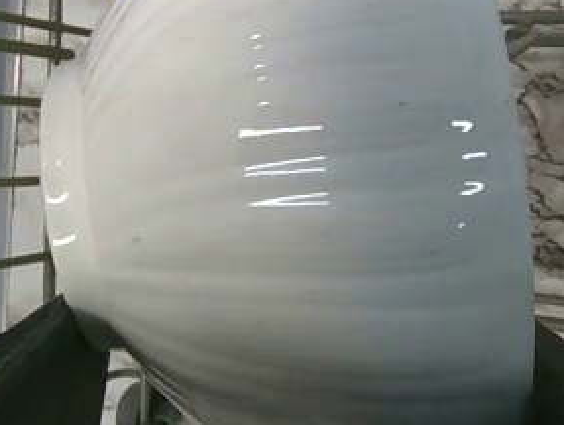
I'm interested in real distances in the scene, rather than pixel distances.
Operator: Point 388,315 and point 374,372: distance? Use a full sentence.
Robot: As the crow flies, point 388,315 to point 374,372 is 0.9 cm.
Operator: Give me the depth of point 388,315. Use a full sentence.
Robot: The camera sees point 388,315 at a depth of 10.1 cm.
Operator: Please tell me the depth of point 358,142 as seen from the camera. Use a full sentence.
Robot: In camera coordinates, point 358,142 has a depth of 10.0 cm.
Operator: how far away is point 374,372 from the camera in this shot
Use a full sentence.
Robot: The distance from the camera to point 374,372 is 10.4 cm.
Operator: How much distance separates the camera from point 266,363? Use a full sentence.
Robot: Point 266,363 is at a depth of 10.9 cm.
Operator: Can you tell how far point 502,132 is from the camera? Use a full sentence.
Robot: From where the picture was taken, point 502,132 is about 9.7 cm away.
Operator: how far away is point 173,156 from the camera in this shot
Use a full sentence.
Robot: Seen from the camera, point 173,156 lies at a depth of 11.0 cm.
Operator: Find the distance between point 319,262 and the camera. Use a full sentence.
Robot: The z-distance from the camera to point 319,262 is 10.2 cm.
